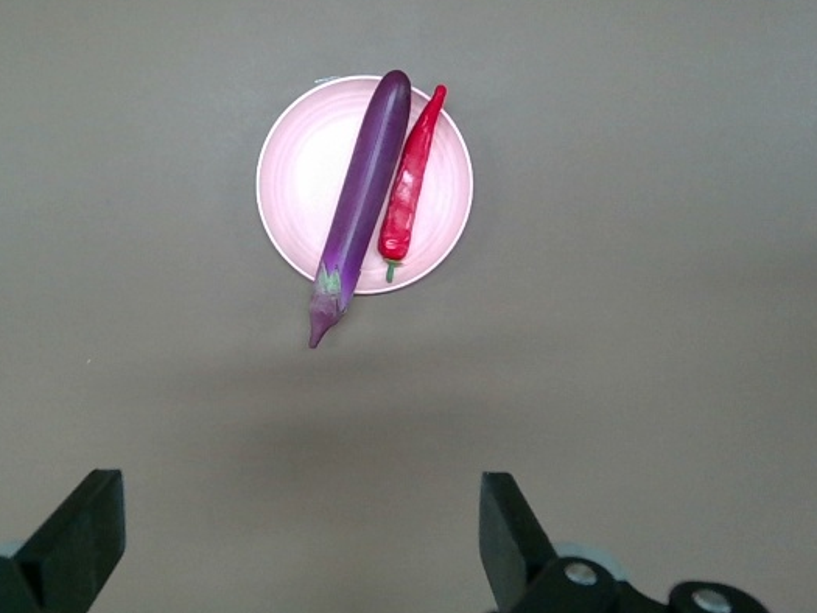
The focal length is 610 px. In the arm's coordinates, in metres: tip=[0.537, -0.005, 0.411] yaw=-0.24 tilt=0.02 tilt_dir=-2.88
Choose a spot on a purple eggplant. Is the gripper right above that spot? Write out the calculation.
Purple eggplant: pixel (385, 125)
Where the gripper would land: (339, 287)
Gap right in the image ≈ 0.043 m
Gap up in the image ≈ 0.140 m
Image right, in the arm's axes = (cos(yaw), sin(yaw)) = (cos(-0.24), sin(-0.24)) = (0.971, -0.238)
Image up, in the arm's axes = (-sin(yaw), cos(yaw)) = (0.238, 0.971)
Move = gap right * image right + gap up * image up = 0.043 * (0.971, -0.238) + 0.140 * (0.238, 0.971) = (0.075, 0.126) m
Goal = tip + move = (0.537, -0.005) + (0.075, 0.126) = (0.612, 0.121) m
Length of the move = sqrt(0.075^2 + 0.126^2) = 0.147 m
Lined up (within 0.02 m)? 0.147 >= 0.02, so no
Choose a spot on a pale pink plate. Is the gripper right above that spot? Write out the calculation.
Pale pink plate: pixel (304, 157)
Where the gripper would land: (339, 287)
Gap right in the image ≈ -0.032 m
Gap up in the image ≈ 0.117 m
Image right, in the arm's axes = (cos(yaw), sin(yaw)) = (cos(-0.24), sin(-0.24)) = (0.971, -0.238)
Image up, in the arm's axes = (-sin(yaw), cos(yaw)) = (0.238, 0.971)
Move = gap right * image right + gap up * image up = -0.032 * (0.971, -0.238) + 0.117 * (0.238, 0.971) = (-0.003, 0.121) m
Goal = tip + move = (0.537, -0.005) + (-0.003, 0.121) = (0.534, 0.116) m
Length of the move = sqrt((-0.003)^2 + 0.121^2) = 0.121 m
Lined up (within 0.02 m)? 0.121 >= 0.02, so no
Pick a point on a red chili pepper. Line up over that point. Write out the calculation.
Red chili pepper: pixel (397, 223)
Where the gripper would land: (339, 287)
Gap right in the image ≈ 0.054 m
Gap up in the image ≈ 0.054 m
Image right, in the arm's axes = (cos(yaw), sin(yaw)) = (cos(-0.24), sin(-0.24)) = (0.971, -0.238)
Image up, in the arm's axes = (-sin(yaw), cos(yaw)) = (0.238, 0.971)
Move = gap right * image right + gap up * image up = 0.054 * (0.971, -0.238) + 0.054 * (0.238, 0.971) = (0.065, 0.040) m
Goal = tip + move = (0.537, -0.005) + (0.065, 0.040) = (0.602, 0.035) m
Length of the move = sqrt(0.065^2 + 0.040^2) = 0.076 m
Lined up already (within 0.02 m)? 0.076 >= 0.02, so no
